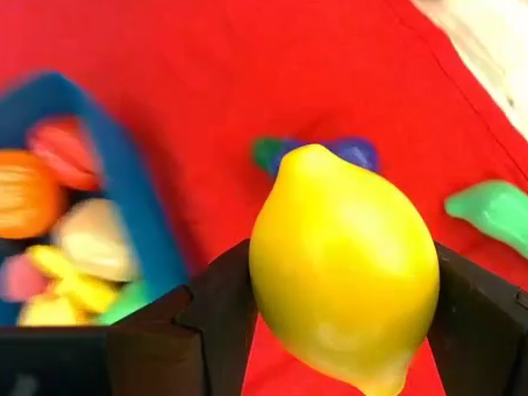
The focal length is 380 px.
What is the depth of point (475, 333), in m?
0.07
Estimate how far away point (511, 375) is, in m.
0.06
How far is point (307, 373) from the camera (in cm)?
20.3
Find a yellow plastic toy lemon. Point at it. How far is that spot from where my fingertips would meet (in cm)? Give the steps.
Where the fingertips would meet: pixel (339, 256), depth ~ 11.0 cm
Yellow plastic toy lemon: pixel (343, 260), depth ~ 7.7 cm
Forward = object depth - fingertip depth = 7.7 - 11.0 = -3.3 cm
Right of the fingertips ~ -0.2 cm
Down from the fingertips ~ -0.5 cm
Distance = sqrt(forward**2 + right**2 + down**2) = sqrt((-3.3)**2 + (-0.2)**2 + (-0.5)**2) = 3.3 cm
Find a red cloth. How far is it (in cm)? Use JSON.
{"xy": [222, 59], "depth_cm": 24.8}
